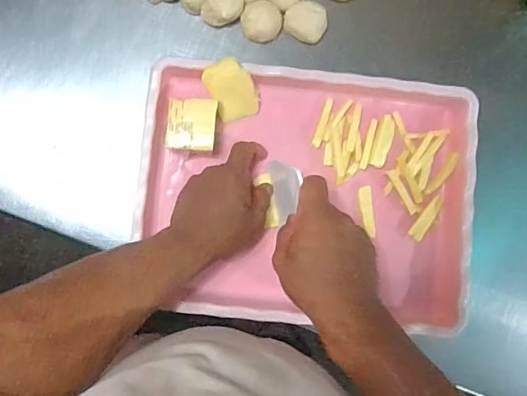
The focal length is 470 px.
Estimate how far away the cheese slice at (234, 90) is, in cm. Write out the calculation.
Edge pixels: (218, 61), (246, 117)
Physical size ~ 7.1 cm
Size in pixels = sqrt((246 - 218)**2 + (117 - 61)**2) = 63 px
Depth = focal length * physical size / size in pixels = 470 * 7.1 / 63 = 53.0 cm
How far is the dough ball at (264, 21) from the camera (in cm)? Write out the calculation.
Edge pixels: (261, 0), (261, 43)
Physical size ~ 5.1 cm
Size in pixels = 43 - 0 = 43 px
Depth = focal length * physical size / size in pixels = 470 * 5.1 / 43 = 55.7 cm
